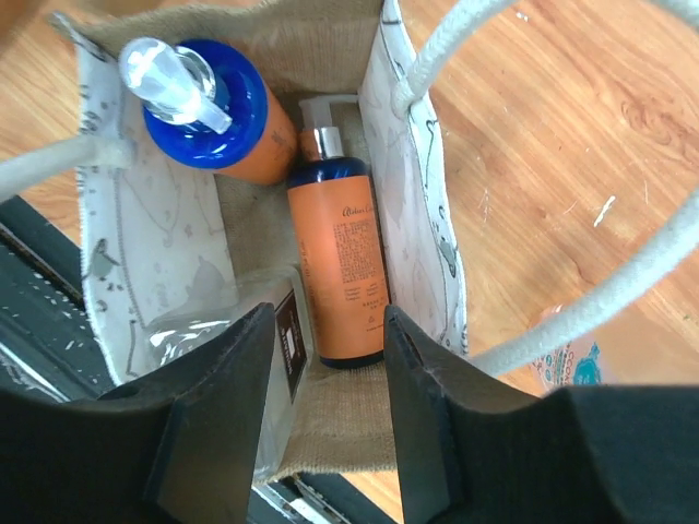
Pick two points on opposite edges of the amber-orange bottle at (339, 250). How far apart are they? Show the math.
Physical span: about 17.9 cm
Opposite edges: (314, 99), (359, 365)
Apparent span = sqrt((359 - 314)^2 + (365 - 99)^2) = 270 px
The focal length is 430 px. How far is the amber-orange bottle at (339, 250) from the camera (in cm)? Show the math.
Distance = focal length * physical span / apparent span = 430 * 17.9 / 270 = 28.5 cm
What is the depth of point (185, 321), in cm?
17.8
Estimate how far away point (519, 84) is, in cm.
31.1
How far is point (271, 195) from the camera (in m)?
0.321
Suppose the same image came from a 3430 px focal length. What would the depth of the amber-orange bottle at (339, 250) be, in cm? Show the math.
Distance = focal length * physical span / apparent span = 3430 * 17.9 / 270 = 227.4 cm
